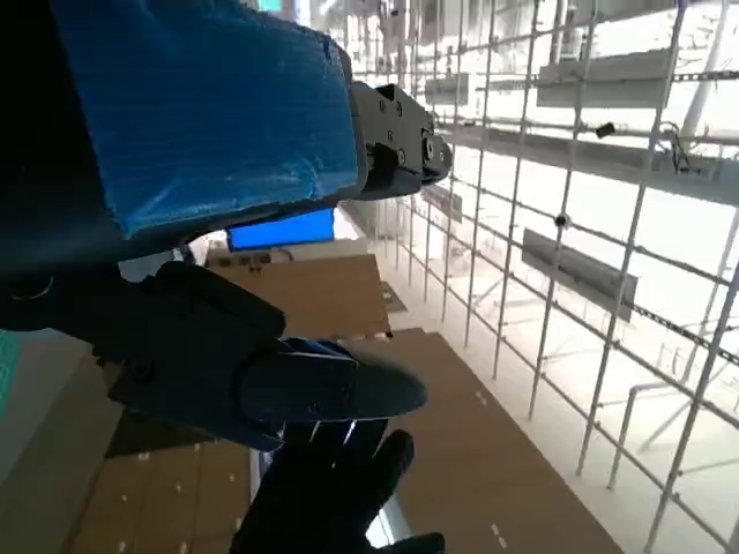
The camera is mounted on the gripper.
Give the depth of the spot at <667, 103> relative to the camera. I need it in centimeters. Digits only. 217
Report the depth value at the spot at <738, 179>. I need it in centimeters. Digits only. 195
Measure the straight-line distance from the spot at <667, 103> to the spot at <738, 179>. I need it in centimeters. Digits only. 50
